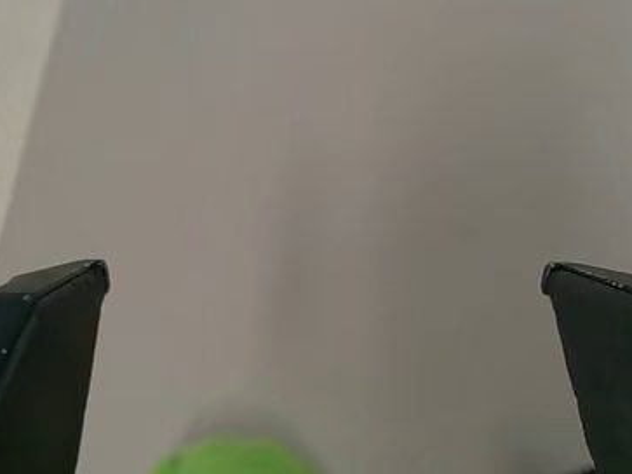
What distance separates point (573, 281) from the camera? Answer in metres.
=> The depth is 0.097 m.
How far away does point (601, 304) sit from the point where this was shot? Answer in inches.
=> 3.5 in.
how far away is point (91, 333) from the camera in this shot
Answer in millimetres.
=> I'd say 92 mm.
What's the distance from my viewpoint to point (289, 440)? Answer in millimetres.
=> Somewhere near 225 mm.
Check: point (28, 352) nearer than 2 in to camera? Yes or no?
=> no
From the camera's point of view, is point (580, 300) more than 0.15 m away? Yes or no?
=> no
